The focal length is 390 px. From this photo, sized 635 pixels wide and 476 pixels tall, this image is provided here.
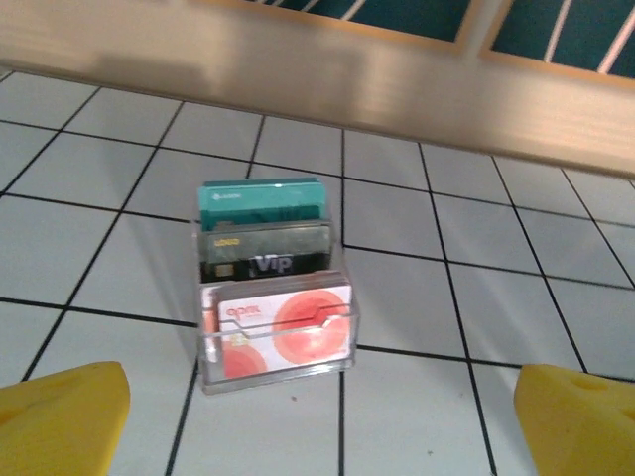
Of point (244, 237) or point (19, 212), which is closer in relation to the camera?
point (244, 237)

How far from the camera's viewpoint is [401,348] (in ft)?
0.98

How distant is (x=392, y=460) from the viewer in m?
0.24

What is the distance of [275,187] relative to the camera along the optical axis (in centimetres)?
28.2

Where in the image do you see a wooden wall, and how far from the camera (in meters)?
(317, 89), 0.500 meters

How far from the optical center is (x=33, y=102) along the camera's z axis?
427mm

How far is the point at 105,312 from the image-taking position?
27.8cm

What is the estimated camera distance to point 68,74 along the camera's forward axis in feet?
1.64

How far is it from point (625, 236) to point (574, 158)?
15.6 centimetres

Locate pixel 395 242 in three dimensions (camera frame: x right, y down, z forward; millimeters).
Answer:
(76, 2, 375)

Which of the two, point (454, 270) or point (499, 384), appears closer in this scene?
point (499, 384)

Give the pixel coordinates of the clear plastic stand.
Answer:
(208,347)

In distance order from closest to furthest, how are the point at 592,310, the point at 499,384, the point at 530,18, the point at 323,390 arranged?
the point at 323,390
the point at 499,384
the point at 592,310
the point at 530,18

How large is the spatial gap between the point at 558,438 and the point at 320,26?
468 millimetres

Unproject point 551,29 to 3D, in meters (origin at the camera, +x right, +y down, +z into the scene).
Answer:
(0.266, -0.238, 0.438)

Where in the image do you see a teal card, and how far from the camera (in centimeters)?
(260, 203), 28.1 centimeters

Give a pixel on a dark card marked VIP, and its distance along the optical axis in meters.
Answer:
(268,260), 0.272 meters

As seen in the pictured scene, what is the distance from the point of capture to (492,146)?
1.782 ft

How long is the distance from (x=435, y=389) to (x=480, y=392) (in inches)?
1.39

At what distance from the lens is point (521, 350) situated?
1.033ft

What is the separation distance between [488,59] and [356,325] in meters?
0.38
